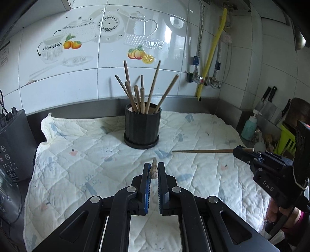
sensor-to-quilted cloth near (87, 155) distance (mm) = 294
the black ribbed holder near (143, 127) depth from viewpoint (mm) = 321
pixel (67, 76) z-depth (mm) = 277
